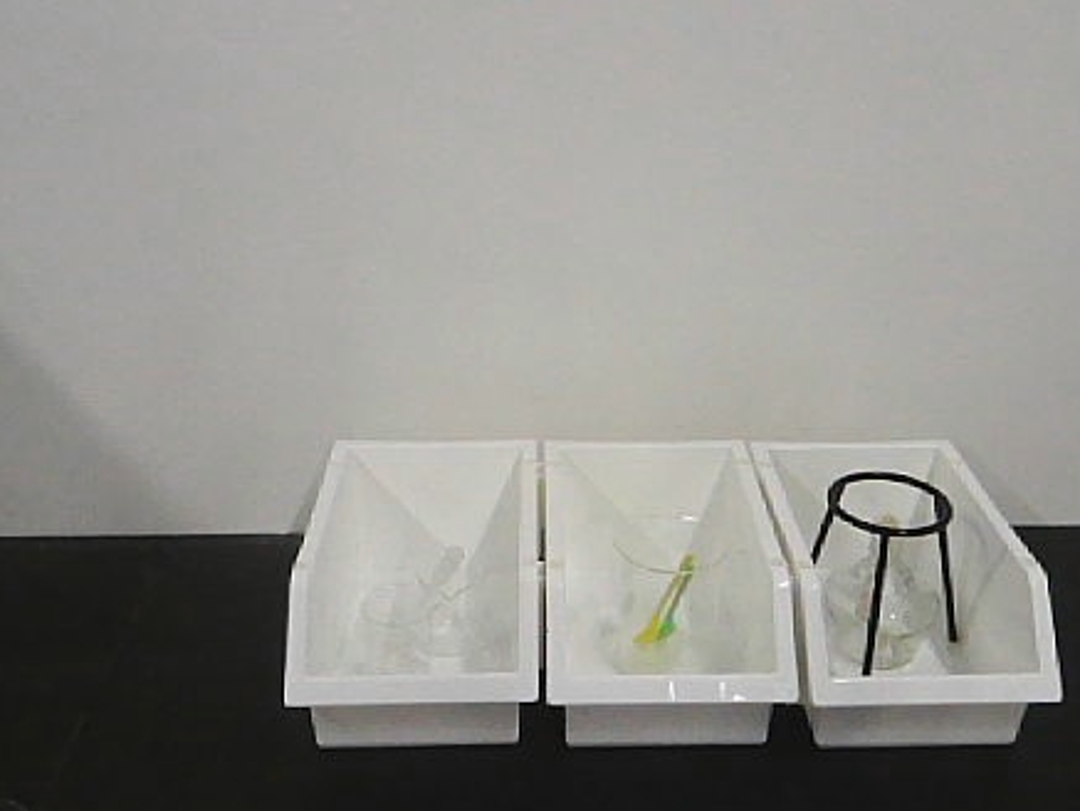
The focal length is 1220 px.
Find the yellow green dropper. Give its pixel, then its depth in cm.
(661, 629), 85.6 cm
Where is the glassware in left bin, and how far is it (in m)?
(401, 626), 0.878 m
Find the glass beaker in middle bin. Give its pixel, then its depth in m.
(658, 569), 0.938 m
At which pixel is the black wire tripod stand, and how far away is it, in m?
(836, 515), 0.925 m
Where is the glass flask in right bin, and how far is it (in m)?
(903, 594), 0.848 m
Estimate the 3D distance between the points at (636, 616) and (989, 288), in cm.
37.7
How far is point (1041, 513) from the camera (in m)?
1.036
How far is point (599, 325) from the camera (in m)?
0.951
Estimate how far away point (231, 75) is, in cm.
86.9
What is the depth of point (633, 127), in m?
0.889
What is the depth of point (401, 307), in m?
0.940
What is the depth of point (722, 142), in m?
0.894
